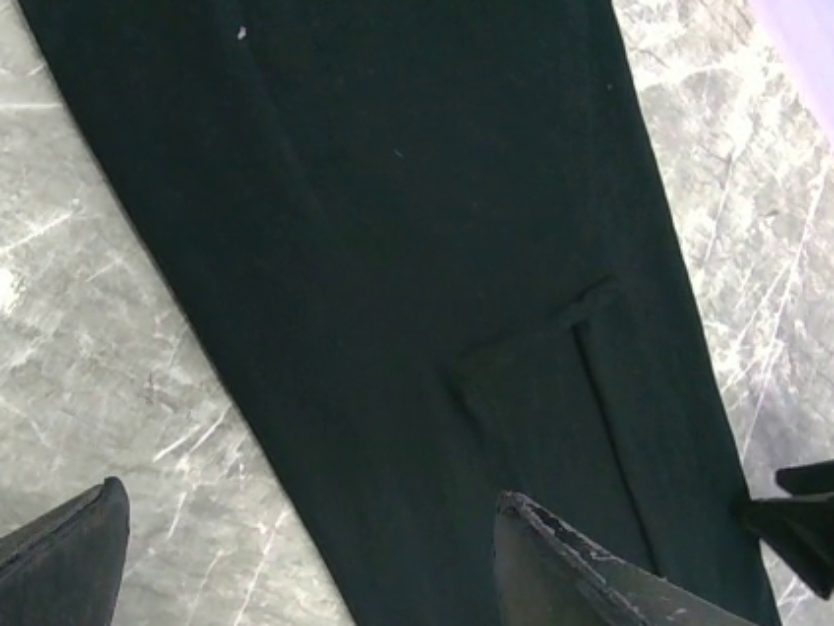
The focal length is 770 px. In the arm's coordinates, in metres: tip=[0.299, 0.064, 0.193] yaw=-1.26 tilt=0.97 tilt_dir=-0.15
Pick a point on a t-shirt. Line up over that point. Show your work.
T-shirt: pixel (402, 233)
Where the gripper would land: (79, 439)
Offset right in the picture ≈ 0.148 m
Offset up in the picture ≈ 0.094 m
Picture right, in the arm's axes = (cos(yaw), sin(yaw)) = (cos(-1.26), sin(-1.26)) = (0.306, -0.952)
Picture up, in the arm's axes = (-sin(yaw), cos(yaw)) = (0.952, 0.306)
Move = offset right × picture right + offset up × picture up = 0.148 × (0.306, -0.952) + 0.094 × (0.952, 0.306) = (0.135, -0.112) m
Target = tip + move = (0.299, 0.064) + (0.135, -0.112) = (0.434, -0.048) m
Distance to move = √(0.135² + (-0.112)²) = 0.175 m
Lined up already (within 0.02 m)? 0.175 ≥ 0.02, so no
